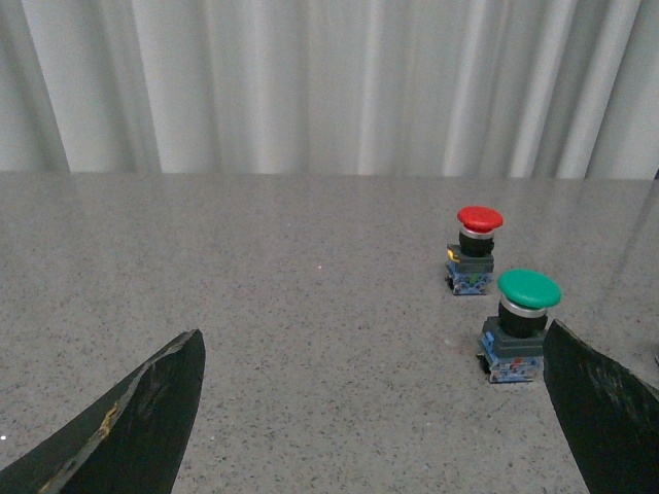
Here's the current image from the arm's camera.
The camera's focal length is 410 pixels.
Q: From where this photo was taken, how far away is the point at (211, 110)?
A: 63.7 cm
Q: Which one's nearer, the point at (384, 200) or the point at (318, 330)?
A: the point at (318, 330)
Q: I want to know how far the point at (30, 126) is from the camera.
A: 65.8 cm
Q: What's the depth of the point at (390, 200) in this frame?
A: 58.0 cm
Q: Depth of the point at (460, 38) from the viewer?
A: 57.4 cm
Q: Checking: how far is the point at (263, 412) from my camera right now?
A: 26.3 cm
